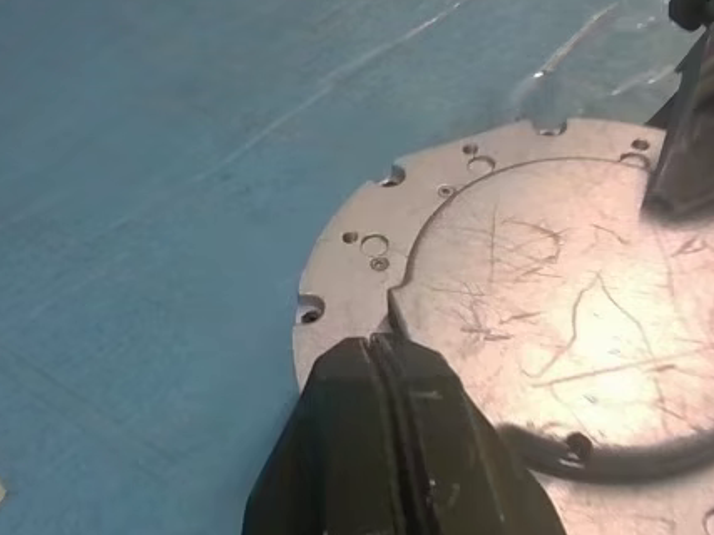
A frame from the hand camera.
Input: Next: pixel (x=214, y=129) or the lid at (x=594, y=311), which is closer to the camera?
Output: the lid at (x=594, y=311)
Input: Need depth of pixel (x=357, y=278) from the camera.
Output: about 12.3 centimeters
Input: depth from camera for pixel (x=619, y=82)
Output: about 24.3 centimeters
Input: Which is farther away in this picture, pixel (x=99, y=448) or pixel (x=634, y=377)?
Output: pixel (x=99, y=448)
